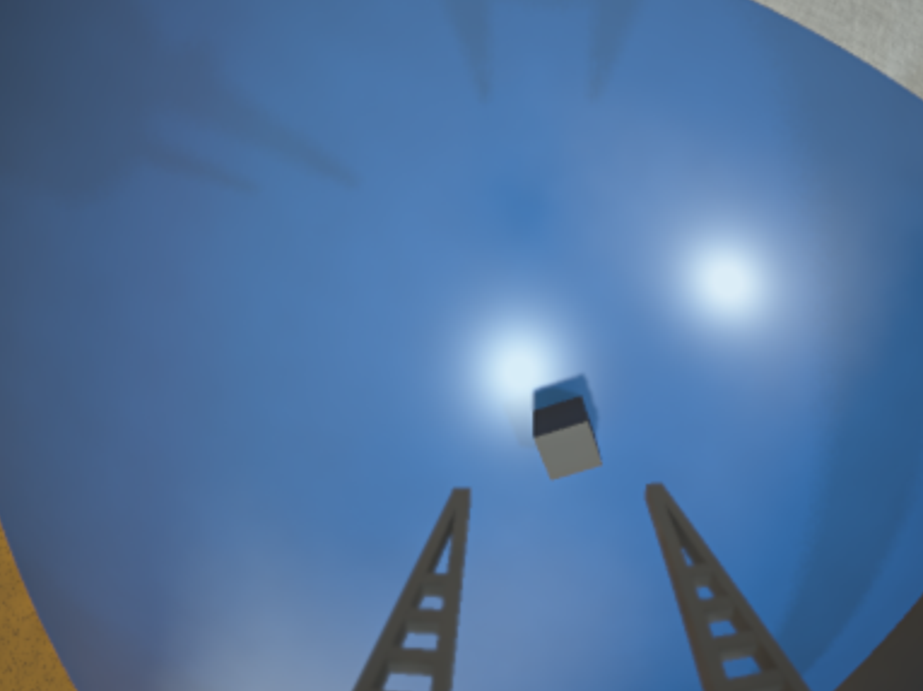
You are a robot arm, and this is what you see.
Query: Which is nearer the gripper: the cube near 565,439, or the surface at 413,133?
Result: The cube near 565,439
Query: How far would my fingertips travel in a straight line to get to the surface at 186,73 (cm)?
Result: Around 28.1 cm
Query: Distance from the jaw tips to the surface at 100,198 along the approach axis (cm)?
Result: Around 16.8 cm
